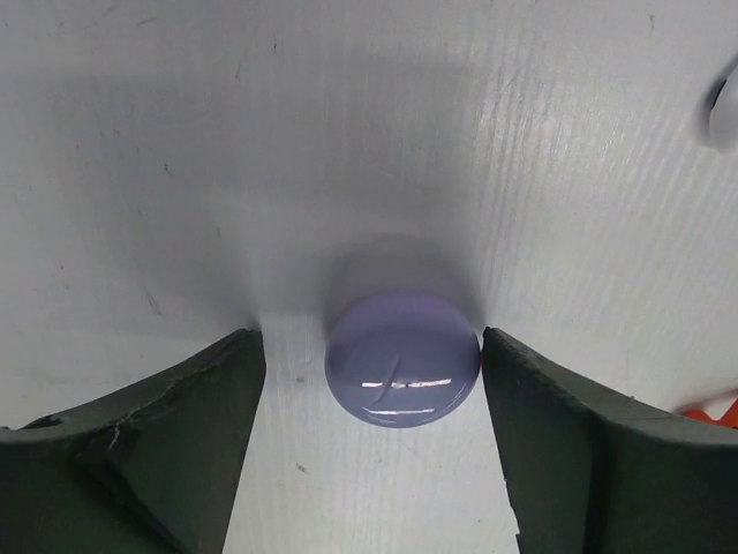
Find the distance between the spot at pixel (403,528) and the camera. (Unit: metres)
0.208 m
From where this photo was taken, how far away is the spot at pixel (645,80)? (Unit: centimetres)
11.7 cm
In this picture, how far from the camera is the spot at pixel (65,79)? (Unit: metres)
0.109 m
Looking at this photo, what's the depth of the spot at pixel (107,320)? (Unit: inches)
5.7 in
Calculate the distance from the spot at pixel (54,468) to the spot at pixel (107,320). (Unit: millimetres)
102 mm
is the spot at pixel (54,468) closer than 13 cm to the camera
Yes
